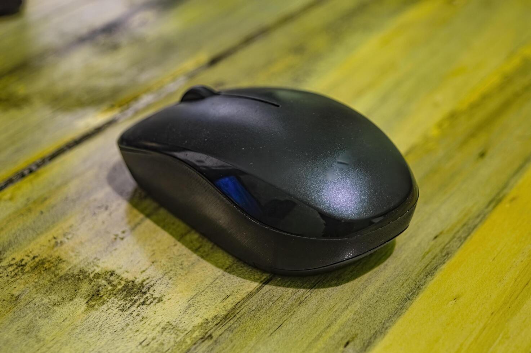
(1) The length of the mouse body shell near (275, 175) is what? (in m)
Solution: It's about 0.093 metres long.
(2) The mouse body shell near (275, 175) — how wide is it in reality? (in m)
Solution: Around 0.055 metres, I'd say.
(3) From where this photo was taken, how far away is the mouse body shell near (275, 175)? (in m)
Solution: It's 0.238 metres away.
